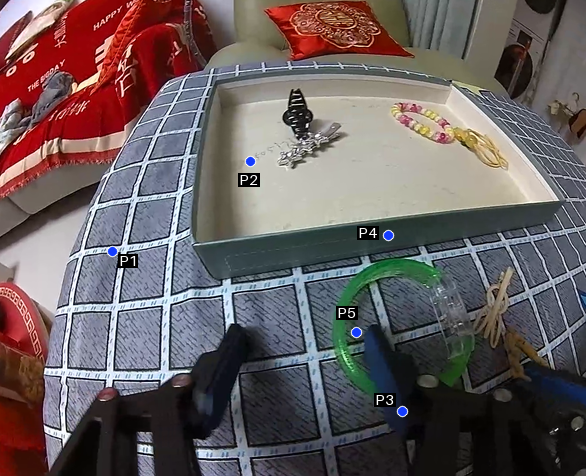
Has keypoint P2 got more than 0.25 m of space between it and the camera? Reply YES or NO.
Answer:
NO
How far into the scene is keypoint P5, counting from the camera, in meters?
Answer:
It's roughly 0.123 m from the lens.
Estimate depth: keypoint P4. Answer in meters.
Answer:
It's roughly 0.132 m from the lens.
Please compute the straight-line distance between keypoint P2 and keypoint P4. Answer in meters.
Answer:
Roughly 0.119 m in a straight line.
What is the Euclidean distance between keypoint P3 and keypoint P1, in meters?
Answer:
The distance is about 0.192 m.
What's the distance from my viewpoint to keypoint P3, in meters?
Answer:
Roughly 0.061 m.
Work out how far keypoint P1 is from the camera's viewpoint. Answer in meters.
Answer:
Its depth is about 0.156 m.
